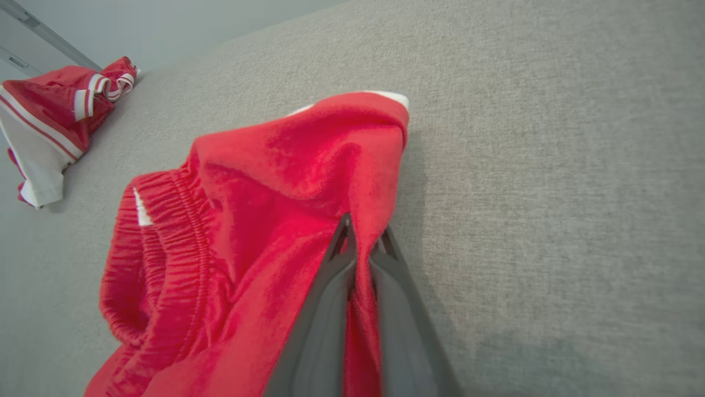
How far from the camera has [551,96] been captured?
4.93 inches

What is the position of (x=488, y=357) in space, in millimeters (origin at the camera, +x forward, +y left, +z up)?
(93, -48, -57)

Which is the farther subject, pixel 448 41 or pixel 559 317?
pixel 448 41

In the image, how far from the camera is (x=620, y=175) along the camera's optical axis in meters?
0.10

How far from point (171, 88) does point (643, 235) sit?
0.40m

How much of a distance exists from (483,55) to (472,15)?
0.04 m

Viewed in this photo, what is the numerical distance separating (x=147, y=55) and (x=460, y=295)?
87.9 centimetres

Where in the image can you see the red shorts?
(264, 182)

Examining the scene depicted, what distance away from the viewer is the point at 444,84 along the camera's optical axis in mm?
151

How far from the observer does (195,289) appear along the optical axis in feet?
0.42

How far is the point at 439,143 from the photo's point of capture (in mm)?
135

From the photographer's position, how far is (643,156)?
10.1 centimetres

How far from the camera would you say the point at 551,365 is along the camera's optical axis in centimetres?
8.6

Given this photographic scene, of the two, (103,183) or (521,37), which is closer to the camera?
(521,37)

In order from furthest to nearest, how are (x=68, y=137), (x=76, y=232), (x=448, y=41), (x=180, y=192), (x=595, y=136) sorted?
(x=68, y=137), (x=76, y=232), (x=448, y=41), (x=180, y=192), (x=595, y=136)

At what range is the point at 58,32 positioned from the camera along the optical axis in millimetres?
616

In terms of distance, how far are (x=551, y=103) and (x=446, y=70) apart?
57mm

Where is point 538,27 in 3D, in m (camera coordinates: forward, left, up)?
(0.147, -0.104, 0.094)
